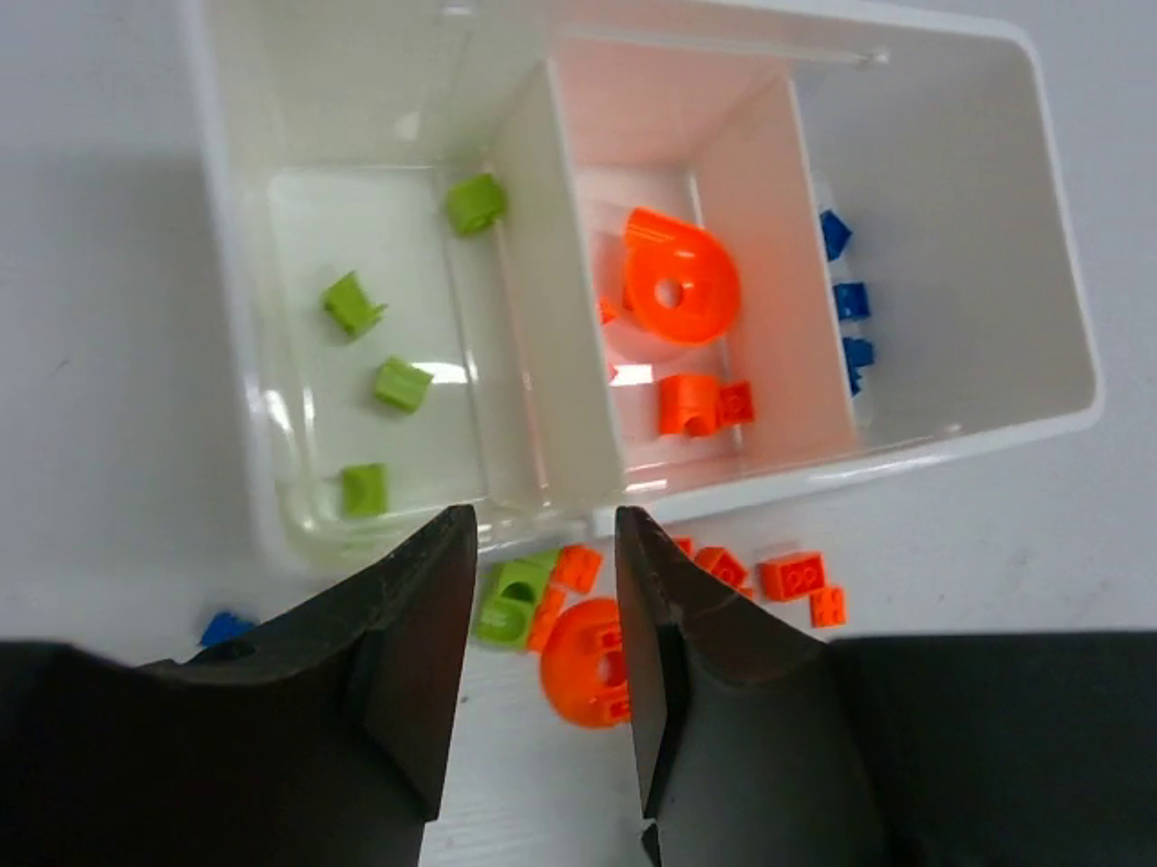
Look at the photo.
Which way, left or right, should the green block at (400,387) be pushed, as seen from the camera, to bring it to the middle of the picture? Answer: right
Which side edge, left or right, could the green block at (400,387) reach only after the longer sideways trip? Answer: right
